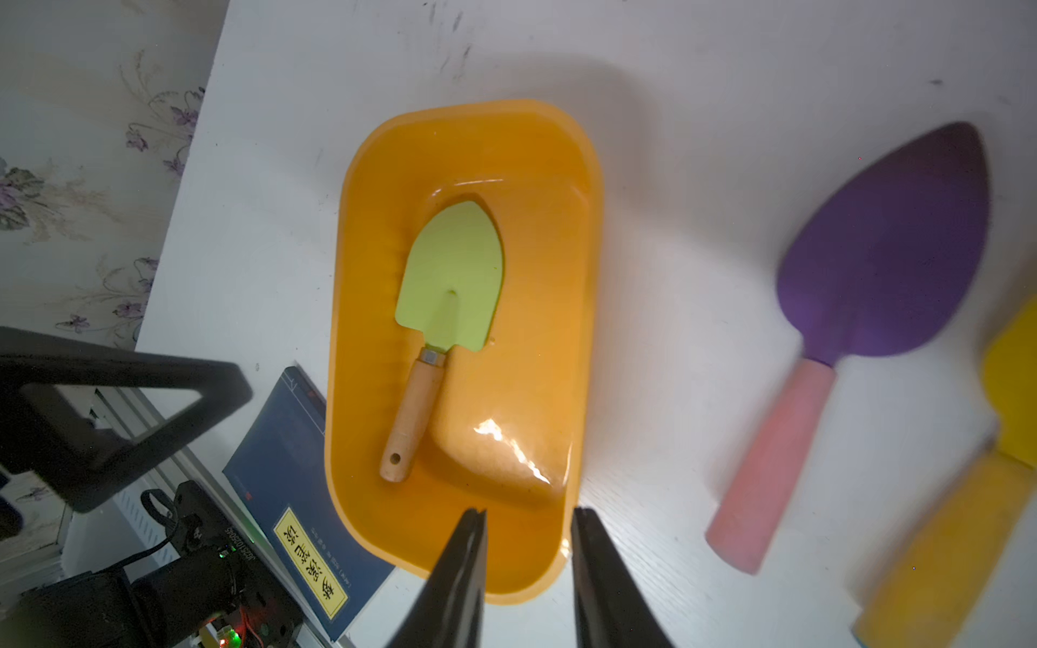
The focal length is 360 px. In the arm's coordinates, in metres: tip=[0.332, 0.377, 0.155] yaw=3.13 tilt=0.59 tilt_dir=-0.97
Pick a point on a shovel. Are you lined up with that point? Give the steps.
Shovel: at (455, 262)
Spot straight below the gripper: (601, 411)
Offset right in the picture ≈ -0.100 m
Offset up in the picture ≈ 0.092 m
Picture right, in the arm's axes = (cos(yaw), sin(yaw)) = (cos(3.13), sin(3.13)) = (-1.000, 0.012)
Picture up, in the arm's axes = (-sin(yaw), cos(yaw)) = (-0.012, -1.000)
Move = offset right × picture right + offset up × picture up = -0.100 × (-1.000, 0.012) + 0.092 × (-0.012, -1.000) = (0.099, -0.093) m
New position = tip + move = (0.332, 0.377) + (0.099, -0.093) = (0.431, 0.284) m
Length of the move = √(0.099² + (-0.093)²) = 0.136 m
Lined up (within 0.02 m)? 0.136 ≥ 0.02, so no
